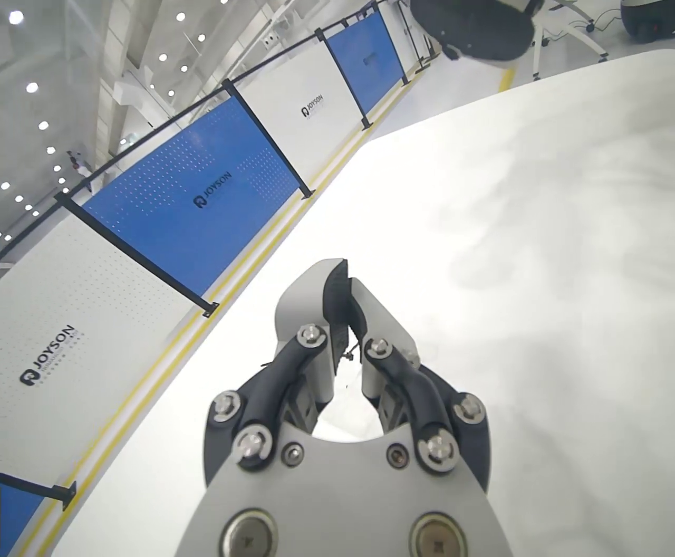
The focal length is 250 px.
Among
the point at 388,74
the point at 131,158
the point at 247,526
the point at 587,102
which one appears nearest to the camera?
the point at 247,526

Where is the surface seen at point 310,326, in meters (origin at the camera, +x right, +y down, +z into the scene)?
(-0.011, 0.017, 0.091)

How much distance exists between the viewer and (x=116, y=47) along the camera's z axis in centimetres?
322.9

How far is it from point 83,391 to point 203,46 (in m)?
5.17

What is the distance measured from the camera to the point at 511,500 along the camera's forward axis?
123 millimetres

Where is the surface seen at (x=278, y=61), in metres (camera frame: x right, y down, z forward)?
(-0.619, -2.103, 2.343)

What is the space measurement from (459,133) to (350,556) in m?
0.51

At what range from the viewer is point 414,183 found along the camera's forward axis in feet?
1.27

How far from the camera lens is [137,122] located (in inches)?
153.69

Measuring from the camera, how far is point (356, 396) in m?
0.21

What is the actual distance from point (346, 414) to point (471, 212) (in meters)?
0.24

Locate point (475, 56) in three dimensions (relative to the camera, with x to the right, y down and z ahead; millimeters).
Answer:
(61, -102, 108)

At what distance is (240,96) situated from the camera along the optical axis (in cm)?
201.3

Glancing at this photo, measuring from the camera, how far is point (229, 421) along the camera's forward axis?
6.9 centimetres

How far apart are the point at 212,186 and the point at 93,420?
1.93 meters

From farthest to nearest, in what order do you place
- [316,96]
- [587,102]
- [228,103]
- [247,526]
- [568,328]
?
[316,96], [228,103], [587,102], [568,328], [247,526]

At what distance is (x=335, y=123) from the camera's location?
278.5 cm

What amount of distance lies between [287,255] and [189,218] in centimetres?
182.9

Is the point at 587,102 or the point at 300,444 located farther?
the point at 587,102

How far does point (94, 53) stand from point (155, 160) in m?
3.57

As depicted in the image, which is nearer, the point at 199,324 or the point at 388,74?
the point at 199,324

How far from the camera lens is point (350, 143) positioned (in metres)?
2.93

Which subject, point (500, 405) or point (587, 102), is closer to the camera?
point (500, 405)
